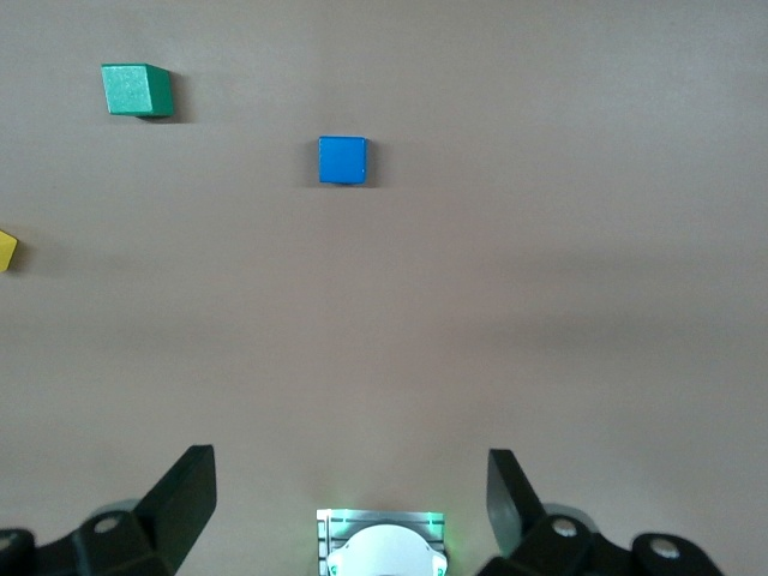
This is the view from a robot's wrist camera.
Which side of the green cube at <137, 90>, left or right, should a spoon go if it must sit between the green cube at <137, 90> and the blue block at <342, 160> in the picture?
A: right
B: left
A

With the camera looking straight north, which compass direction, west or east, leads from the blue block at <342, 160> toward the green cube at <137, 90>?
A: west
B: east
A

